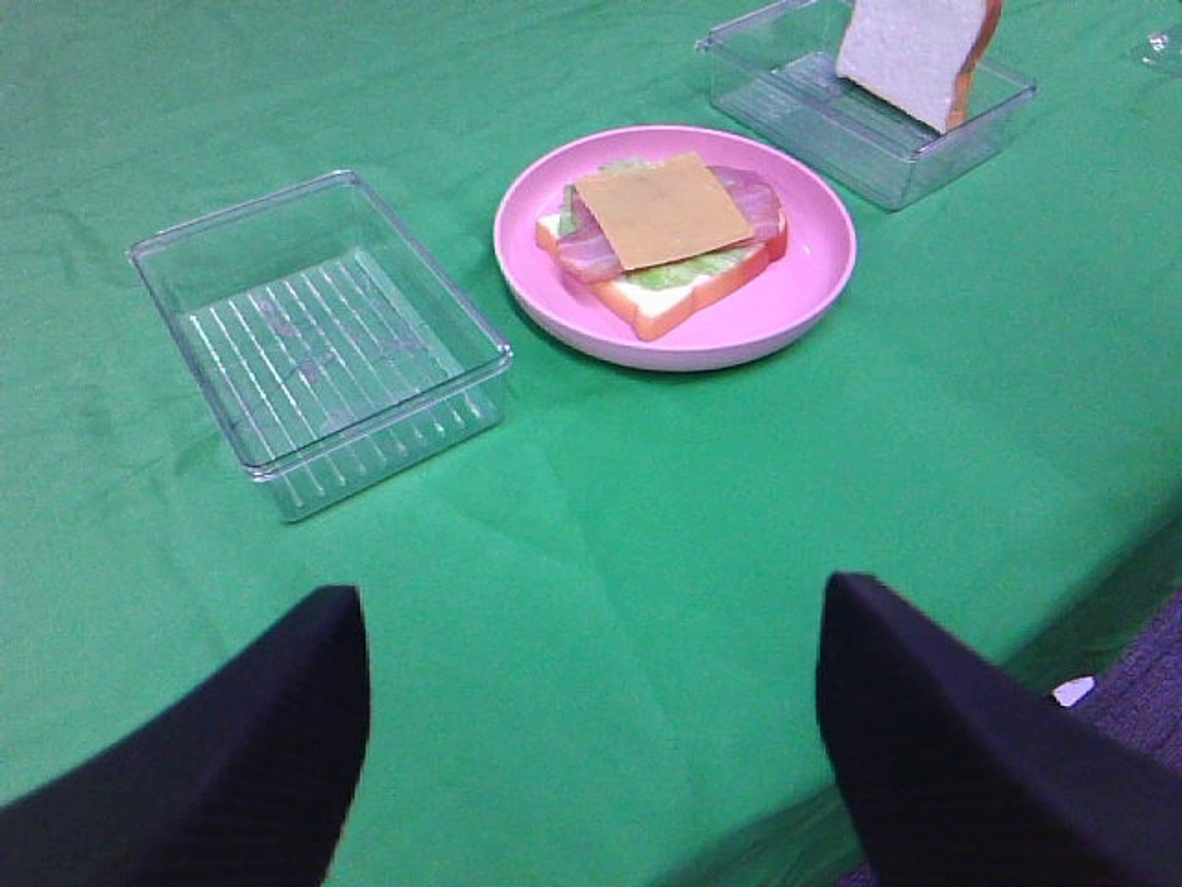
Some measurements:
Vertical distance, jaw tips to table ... 9.9in
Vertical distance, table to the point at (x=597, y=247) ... 1.3in
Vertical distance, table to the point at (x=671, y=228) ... 1.4in
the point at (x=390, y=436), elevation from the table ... 1.2in
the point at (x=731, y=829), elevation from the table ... 0.0in
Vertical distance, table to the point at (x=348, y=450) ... 1.4in
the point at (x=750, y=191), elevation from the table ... 1.5in
